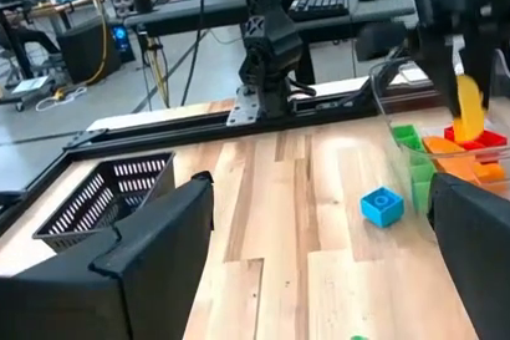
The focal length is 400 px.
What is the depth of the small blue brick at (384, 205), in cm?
41.0
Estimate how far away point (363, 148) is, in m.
0.556
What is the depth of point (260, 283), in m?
0.373
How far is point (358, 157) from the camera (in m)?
0.538
